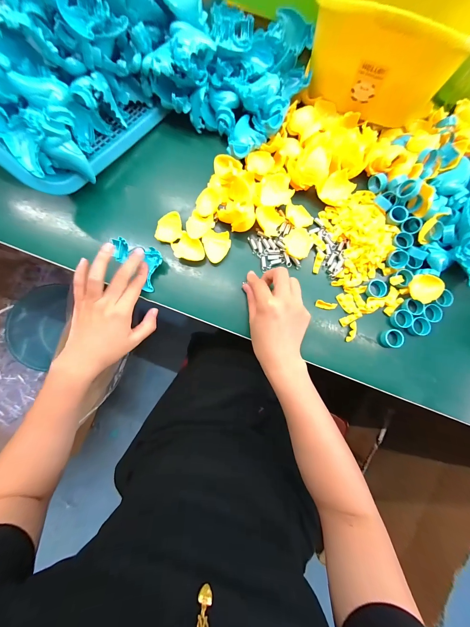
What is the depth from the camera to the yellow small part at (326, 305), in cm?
32.4
